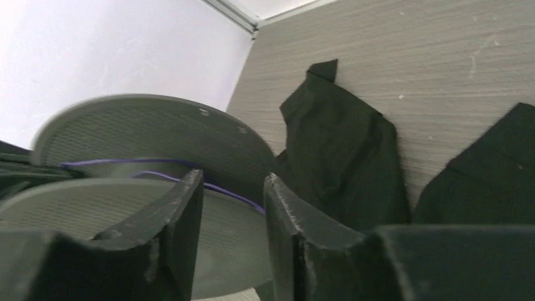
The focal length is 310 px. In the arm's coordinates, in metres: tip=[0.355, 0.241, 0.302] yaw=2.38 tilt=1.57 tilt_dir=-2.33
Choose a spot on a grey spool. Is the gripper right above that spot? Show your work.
Grey spool: at (73, 206)
Going straight down, the gripper lands at: (463, 282)
Gap right in the picture ≈ -0.067 m
Gap up in the picture ≈ -0.004 m
Picture right, in the arm's axes = (cos(yaw), sin(yaw)) = (cos(2.38), sin(2.38)) = (-0.724, 0.690)
Picture up, in the arm's axes = (-sin(yaw), cos(yaw)) = (-0.690, -0.724)
Move = gap right · picture right + gap up · picture up = -0.067 · (-0.724, 0.690) + (-0.004) · (-0.690, -0.724) = (0.051, -0.043) m
Target = tip + move = (0.355, 0.241) + (0.051, -0.043) = (0.406, 0.198) m
Distance to move = √(0.051² + (-0.043)²) = 0.067 m
Lined up (within 0.02 m)? 0.067 ≥ 0.02, so no
